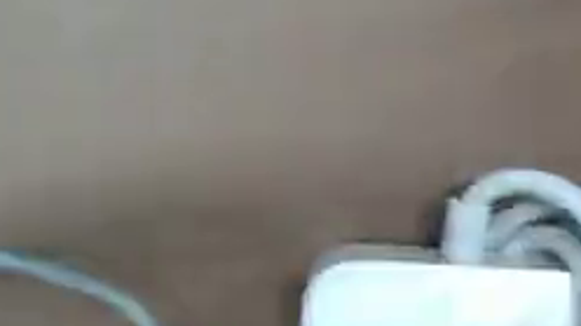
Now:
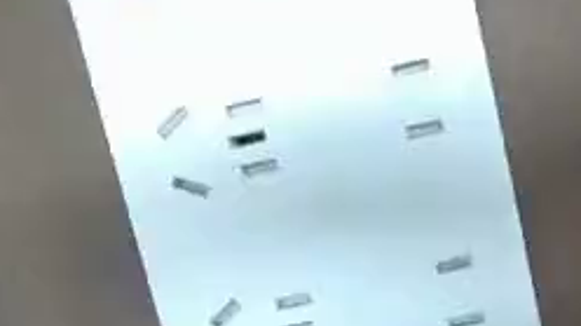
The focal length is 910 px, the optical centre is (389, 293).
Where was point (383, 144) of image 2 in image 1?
out of view
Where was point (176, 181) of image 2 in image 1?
out of view
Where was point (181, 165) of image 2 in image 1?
out of view
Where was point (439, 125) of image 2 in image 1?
out of view
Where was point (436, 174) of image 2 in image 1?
out of view
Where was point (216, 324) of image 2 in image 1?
out of view
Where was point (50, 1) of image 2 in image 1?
out of view
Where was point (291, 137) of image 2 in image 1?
out of view
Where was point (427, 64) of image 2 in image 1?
out of view
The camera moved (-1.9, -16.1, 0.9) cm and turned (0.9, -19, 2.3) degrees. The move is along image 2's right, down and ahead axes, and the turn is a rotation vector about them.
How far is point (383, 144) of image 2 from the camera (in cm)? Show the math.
Same point in image 1: out of view, so can't triangulate
Depth by eye ~ 18.9 cm
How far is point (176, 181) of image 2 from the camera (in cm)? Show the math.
Same point in image 1: out of view, so can't triangulate
Depth by eye ~ 19.0 cm
